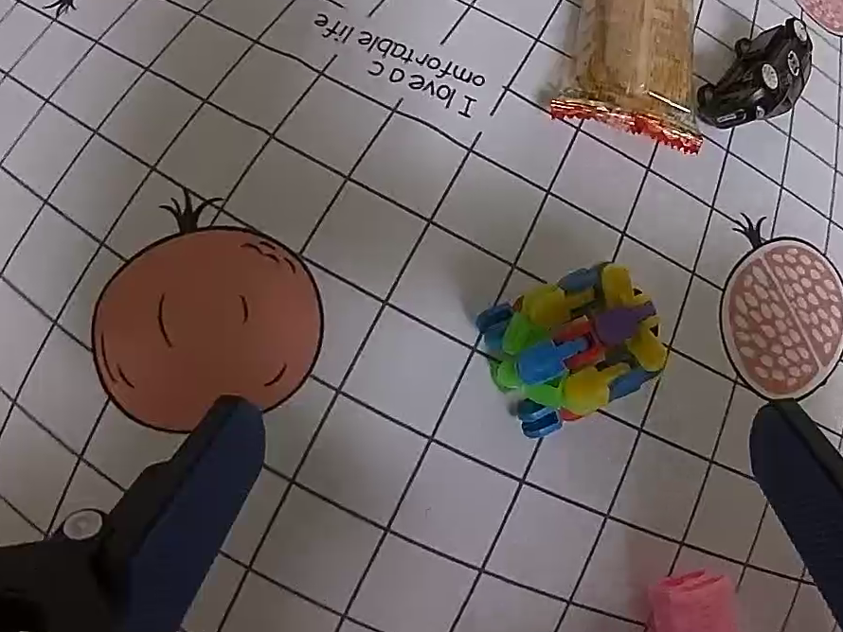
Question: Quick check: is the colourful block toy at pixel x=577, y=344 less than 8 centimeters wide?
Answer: Yes.

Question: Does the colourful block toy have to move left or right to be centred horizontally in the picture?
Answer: left

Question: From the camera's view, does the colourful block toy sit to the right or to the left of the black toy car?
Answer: left

